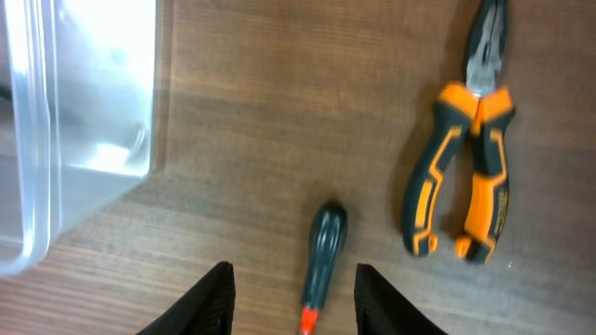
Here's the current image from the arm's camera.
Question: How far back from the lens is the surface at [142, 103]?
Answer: Approximately 7.8 inches.

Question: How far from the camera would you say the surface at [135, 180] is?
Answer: It's roughly 8.3 inches from the lens.

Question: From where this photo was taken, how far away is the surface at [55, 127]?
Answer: Roughly 8.2 inches from the viewpoint.

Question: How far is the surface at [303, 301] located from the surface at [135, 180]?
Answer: Best guess: 5.6 inches.

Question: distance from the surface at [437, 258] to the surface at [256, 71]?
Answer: Straight line: 6.7 inches.

